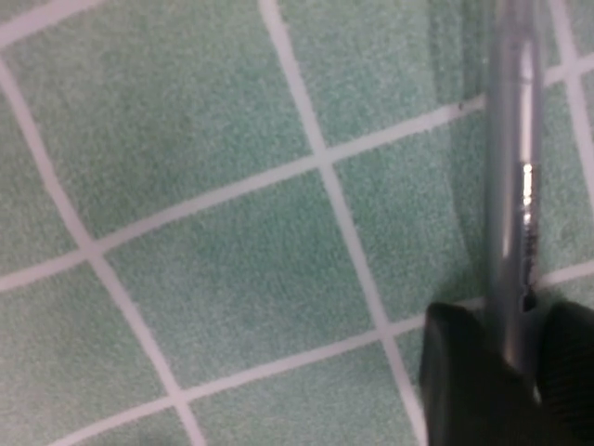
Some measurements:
lens-to-grey pen near 515,185 distance (cm): 9.5
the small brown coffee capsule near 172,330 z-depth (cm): small brown coffee capsule not found
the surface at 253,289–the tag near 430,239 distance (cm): tag not visible
